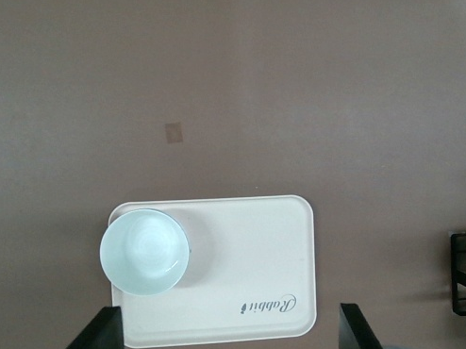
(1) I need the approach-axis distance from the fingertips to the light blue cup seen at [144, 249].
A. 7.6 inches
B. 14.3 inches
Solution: B
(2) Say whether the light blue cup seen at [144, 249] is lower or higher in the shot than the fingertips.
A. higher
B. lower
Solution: A
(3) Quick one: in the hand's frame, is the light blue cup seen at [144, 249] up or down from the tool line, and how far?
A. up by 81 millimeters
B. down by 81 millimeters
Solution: B
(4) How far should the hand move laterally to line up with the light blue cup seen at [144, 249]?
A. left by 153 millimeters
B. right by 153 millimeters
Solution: A
